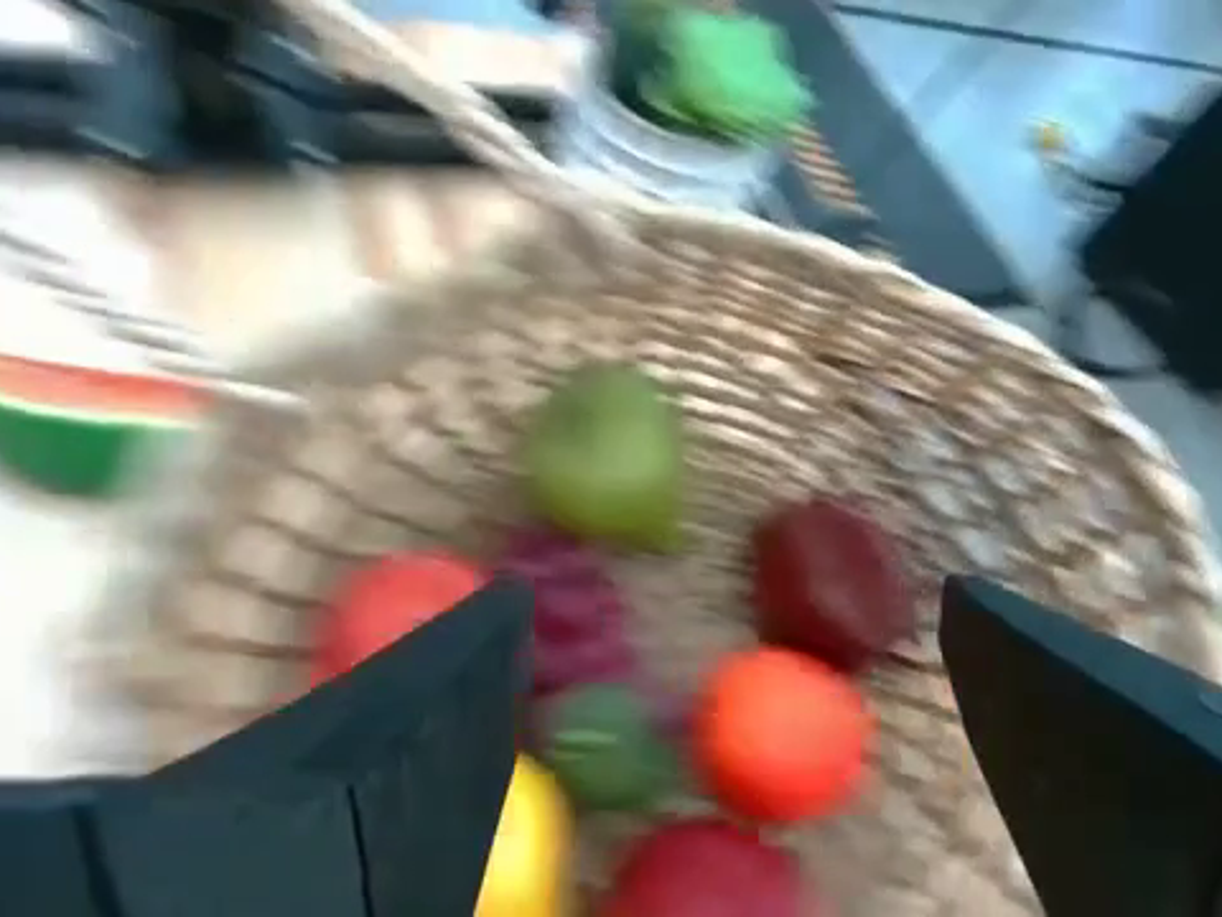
Query: how wide the green pear is, in cm? Roughly is fine. Leave out the unit.
Result: 7
